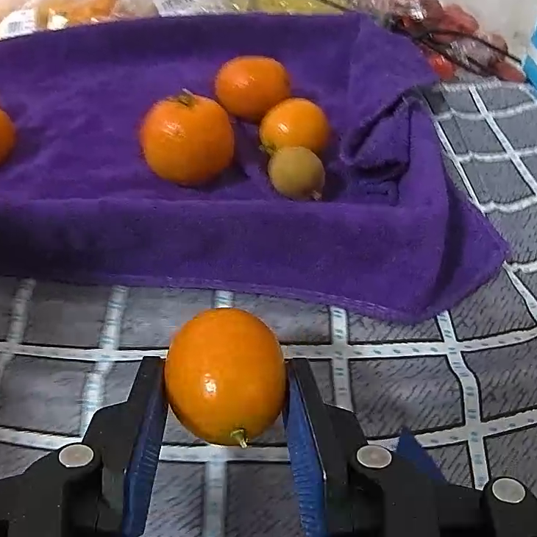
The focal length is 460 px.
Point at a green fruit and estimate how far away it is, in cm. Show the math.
Position in the image: (296, 168)
Endpoints: (268, 173), (324, 173)
Span in pixels = 324 − 268 = 56 px
Physical span ≈ 2.4 cm
Distance from the camera = focal length × physical span ÷ span in pixels = 460 × 2.4 ÷ 56 = 19.7 cm
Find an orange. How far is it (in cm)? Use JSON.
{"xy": [226, 367], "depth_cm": 10.5}
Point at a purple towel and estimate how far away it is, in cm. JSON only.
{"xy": [393, 244], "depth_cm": 15.0}
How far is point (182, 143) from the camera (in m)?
0.19
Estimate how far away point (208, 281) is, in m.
0.17
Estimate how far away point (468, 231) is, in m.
0.17
